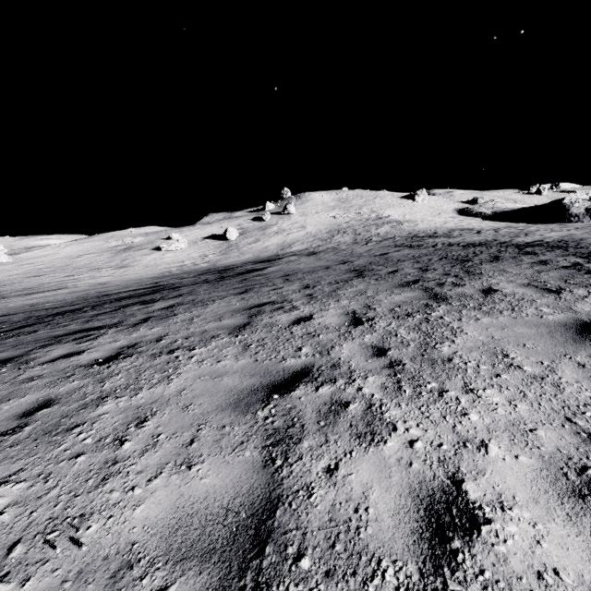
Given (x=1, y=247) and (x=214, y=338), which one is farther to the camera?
(x=1, y=247)

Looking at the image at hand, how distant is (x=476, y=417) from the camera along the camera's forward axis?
2.58 m

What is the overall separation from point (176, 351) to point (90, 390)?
1.25 metres

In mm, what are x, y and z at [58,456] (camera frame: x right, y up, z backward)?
(-2029, -1380, -2531)

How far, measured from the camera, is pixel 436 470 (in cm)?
209

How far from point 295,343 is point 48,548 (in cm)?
322

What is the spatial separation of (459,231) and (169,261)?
35.1 metres

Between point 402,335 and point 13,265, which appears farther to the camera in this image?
point 13,265

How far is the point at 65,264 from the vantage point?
127ft

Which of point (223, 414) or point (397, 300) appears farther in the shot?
point (397, 300)

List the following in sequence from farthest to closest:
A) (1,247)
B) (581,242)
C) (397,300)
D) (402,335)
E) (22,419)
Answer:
(1,247), (581,242), (397,300), (402,335), (22,419)

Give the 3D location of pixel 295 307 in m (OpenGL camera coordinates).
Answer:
(0.01, -0.28, -6.66)

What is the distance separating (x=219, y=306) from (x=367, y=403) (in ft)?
18.7

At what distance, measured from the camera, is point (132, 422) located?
290 cm

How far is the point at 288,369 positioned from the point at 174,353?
6.65 feet

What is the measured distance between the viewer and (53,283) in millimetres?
29250

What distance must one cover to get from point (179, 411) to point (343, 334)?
2.65m

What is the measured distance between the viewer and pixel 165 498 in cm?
205

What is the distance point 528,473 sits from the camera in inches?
79.7

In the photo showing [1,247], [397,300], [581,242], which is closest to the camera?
[397,300]

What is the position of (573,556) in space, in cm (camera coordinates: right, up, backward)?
(145, -136, -154)

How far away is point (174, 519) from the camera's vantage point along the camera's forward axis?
1895 millimetres

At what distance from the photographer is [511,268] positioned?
330 inches
